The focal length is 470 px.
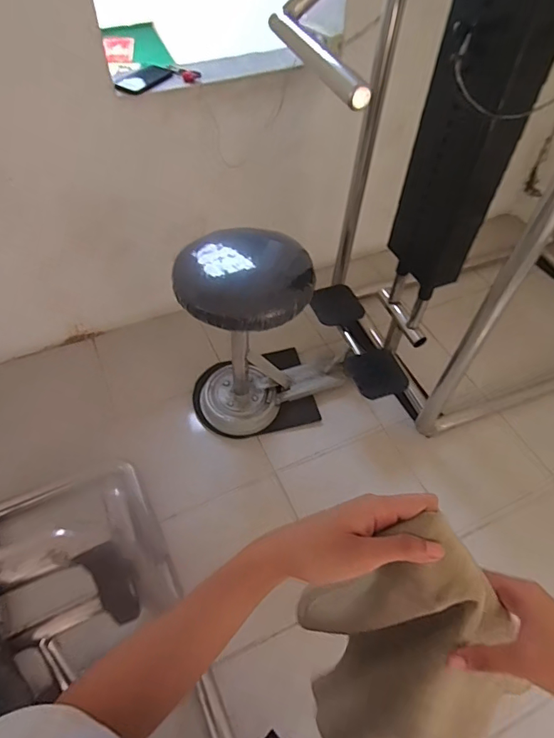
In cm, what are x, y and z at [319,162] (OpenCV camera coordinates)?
(14.7, -71.7, 162.5)

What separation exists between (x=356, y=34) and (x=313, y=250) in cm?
73.9

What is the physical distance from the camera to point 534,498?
4.598 ft

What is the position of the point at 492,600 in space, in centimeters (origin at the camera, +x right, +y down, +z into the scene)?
(15.6, 16.8, 33.7)

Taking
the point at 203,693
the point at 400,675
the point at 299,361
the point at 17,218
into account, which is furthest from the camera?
the point at 299,361

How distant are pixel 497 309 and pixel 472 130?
379 millimetres

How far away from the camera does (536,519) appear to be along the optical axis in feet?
4.601

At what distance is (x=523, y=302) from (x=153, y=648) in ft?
6.486

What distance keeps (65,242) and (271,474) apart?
1.023 meters

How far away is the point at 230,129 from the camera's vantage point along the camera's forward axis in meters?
1.423

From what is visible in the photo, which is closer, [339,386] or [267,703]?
[267,703]

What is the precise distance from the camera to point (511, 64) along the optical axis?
2.775 feet

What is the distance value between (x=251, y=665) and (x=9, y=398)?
3.558ft

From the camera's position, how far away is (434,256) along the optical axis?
1250mm

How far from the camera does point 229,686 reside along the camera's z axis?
45.07 inches

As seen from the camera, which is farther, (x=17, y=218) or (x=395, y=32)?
(x=17, y=218)

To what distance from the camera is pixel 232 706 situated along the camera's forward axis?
1.125 meters

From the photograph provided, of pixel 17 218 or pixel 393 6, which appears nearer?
pixel 393 6

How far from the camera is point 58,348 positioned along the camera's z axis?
5.542 feet

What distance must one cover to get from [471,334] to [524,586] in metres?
0.880

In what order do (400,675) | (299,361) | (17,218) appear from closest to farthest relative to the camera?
(400,675) → (17,218) → (299,361)

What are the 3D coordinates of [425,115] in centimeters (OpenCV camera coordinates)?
(33.9, -57.7, 106.7)

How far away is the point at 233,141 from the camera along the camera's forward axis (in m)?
1.477
